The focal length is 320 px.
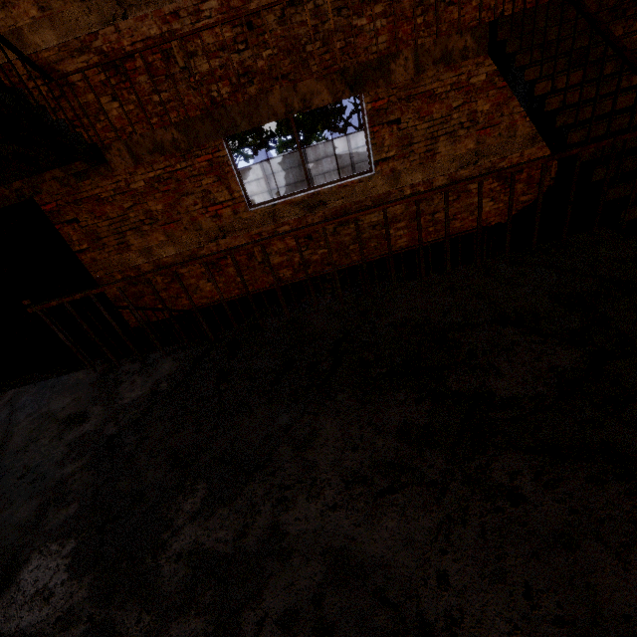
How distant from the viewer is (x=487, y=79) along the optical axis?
558cm

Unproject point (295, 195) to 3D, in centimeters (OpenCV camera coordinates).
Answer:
(-47, -249, 646)

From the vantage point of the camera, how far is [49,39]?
477 cm

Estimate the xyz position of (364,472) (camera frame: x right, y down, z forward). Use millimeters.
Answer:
(246, 817, 1692)

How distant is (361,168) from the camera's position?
70.0 ft

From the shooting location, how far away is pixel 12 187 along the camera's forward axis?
13.9 feet

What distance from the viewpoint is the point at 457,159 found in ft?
20.6

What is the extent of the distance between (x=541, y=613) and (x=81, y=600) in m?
2.01

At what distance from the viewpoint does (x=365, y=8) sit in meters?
4.92

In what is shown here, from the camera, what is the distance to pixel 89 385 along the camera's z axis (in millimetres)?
3025

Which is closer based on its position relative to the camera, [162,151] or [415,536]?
[415,536]

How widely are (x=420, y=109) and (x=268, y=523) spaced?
21.9ft

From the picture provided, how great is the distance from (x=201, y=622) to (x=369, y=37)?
7.04 meters

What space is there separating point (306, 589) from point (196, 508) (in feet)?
2.49

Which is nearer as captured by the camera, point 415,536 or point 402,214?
point 415,536

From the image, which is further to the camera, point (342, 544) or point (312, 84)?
point (312, 84)

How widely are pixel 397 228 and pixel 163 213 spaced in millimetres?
4829

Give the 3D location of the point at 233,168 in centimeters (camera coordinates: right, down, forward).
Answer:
(-160, -282, 600)

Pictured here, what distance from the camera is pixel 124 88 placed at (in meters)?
5.16

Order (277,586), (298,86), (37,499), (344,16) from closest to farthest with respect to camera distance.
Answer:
(277,586)
(37,499)
(298,86)
(344,16)

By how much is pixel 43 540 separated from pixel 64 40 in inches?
260

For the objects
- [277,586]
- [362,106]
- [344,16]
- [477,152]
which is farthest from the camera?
[477,152]

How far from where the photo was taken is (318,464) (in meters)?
1.79
